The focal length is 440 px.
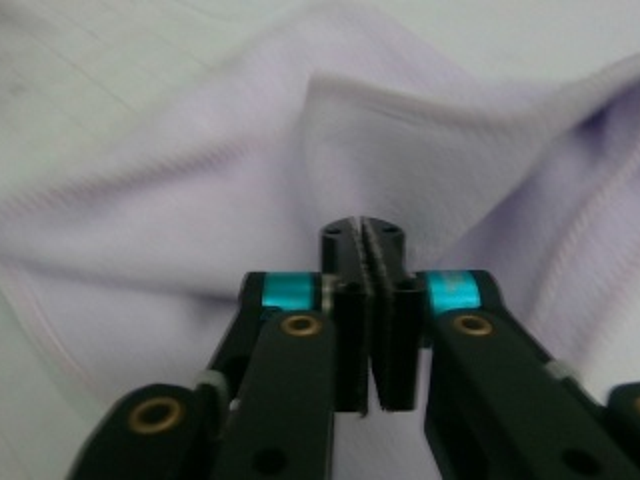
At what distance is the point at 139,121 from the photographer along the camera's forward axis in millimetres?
215

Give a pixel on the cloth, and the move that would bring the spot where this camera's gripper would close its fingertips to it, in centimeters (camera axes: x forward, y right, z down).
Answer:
(189, 201), offset (6.9, -6.2, -2.3)

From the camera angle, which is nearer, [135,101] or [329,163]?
[329,163]

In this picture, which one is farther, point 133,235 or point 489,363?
point 133,235

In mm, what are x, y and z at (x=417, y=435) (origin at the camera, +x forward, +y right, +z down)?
(135, 30, 61)

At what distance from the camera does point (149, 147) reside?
0.19 meters

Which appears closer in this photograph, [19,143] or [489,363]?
[489,363]

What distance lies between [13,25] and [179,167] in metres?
0.18

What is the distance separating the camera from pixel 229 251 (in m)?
0.17

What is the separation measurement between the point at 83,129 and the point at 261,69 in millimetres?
93

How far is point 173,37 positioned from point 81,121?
7.8 cm

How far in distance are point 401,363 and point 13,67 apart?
0.28m

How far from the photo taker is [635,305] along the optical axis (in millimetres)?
160

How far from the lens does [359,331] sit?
0.265 feet

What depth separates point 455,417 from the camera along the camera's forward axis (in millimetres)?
66

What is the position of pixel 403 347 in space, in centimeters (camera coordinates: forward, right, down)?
(7.9, 1.5, 1.9)

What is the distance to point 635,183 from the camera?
0.17 meters

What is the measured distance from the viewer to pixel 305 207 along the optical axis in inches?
6.90
